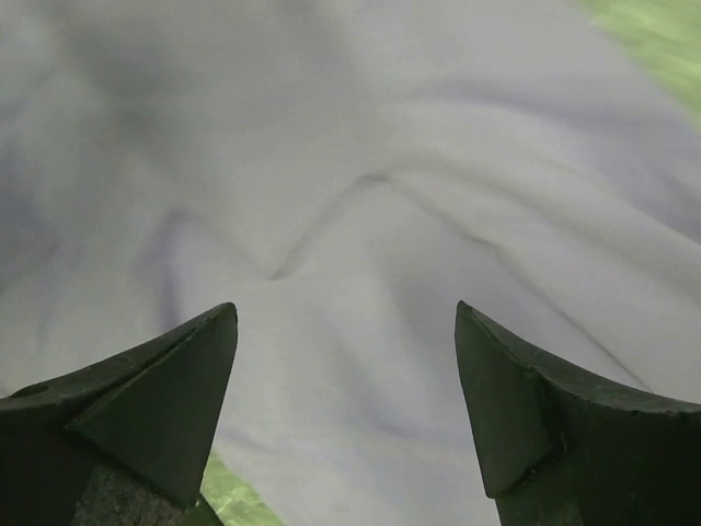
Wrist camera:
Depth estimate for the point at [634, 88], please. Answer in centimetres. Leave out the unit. 21.1
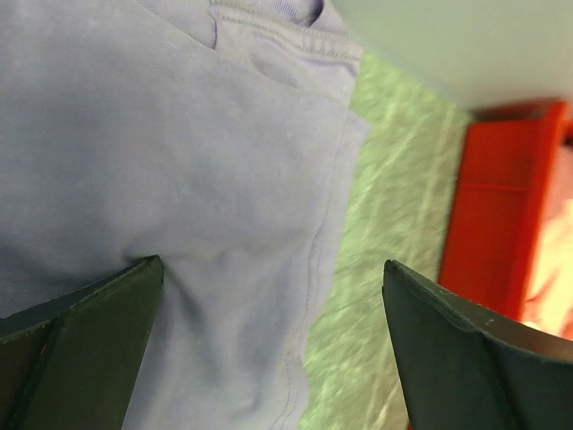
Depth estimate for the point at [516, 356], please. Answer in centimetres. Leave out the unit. 6.3
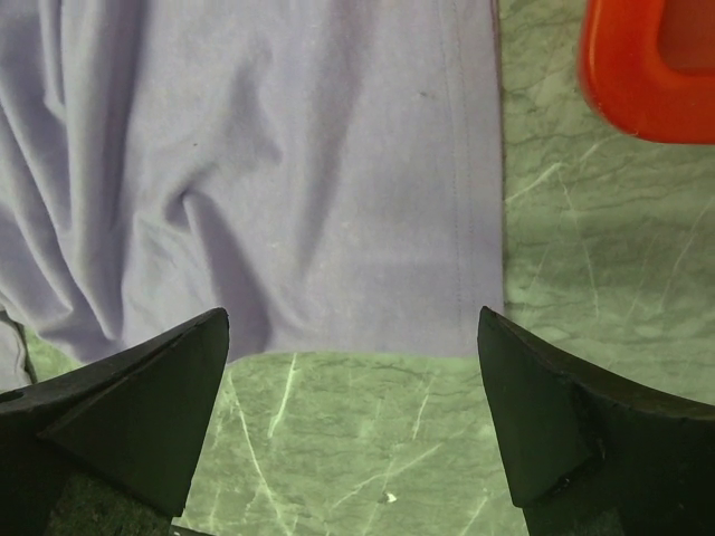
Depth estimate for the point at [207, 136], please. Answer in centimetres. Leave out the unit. 21.6
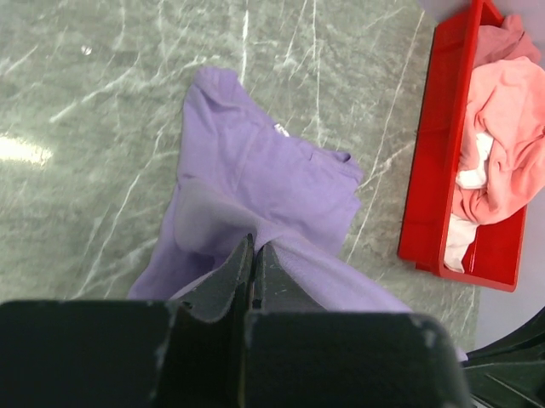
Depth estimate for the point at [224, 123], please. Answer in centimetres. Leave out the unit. 33.0
